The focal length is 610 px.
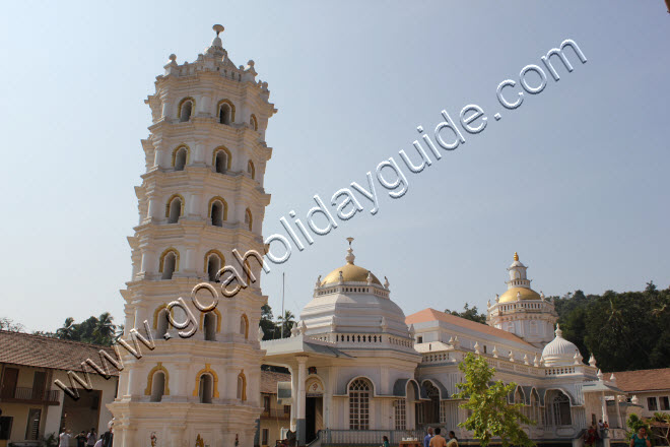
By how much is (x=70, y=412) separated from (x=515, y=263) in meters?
44.5

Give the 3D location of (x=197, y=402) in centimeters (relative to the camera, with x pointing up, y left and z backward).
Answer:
(-689, 529, -2338)

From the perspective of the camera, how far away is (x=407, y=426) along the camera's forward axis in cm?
3244

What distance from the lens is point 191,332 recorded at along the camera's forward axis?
2400 centimetres

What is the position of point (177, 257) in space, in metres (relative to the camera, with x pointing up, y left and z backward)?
(-1.42, 6.61, -25.45)

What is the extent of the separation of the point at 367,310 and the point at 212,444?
13220mm

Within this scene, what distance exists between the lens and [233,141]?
91.4 feet

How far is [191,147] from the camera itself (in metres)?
27.2

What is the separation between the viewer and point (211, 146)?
89.5 ft

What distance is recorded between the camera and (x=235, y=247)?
2609 centimetres

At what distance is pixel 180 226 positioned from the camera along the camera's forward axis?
25438mm

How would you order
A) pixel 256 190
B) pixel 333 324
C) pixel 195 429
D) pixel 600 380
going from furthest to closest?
1. pixel 600 380
2. pixel 333 324
3. pixel 256 190
4. pixel 195 429

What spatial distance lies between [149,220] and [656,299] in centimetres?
6339

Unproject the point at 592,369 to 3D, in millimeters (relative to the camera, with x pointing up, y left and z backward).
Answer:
(-9942, -17564, -41469)

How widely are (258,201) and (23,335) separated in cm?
1888

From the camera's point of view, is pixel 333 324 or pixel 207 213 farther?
pixel 333 324

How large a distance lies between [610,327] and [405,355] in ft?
141

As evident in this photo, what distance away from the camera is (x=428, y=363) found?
35250 millimetres

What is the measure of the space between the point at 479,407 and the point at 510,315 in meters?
34.3

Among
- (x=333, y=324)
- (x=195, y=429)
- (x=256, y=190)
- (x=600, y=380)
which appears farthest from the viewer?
(x=600, y=380)

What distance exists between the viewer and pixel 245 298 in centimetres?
2589

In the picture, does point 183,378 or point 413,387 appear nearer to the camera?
point 183,378

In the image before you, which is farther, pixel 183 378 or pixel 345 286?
pixel 345 286
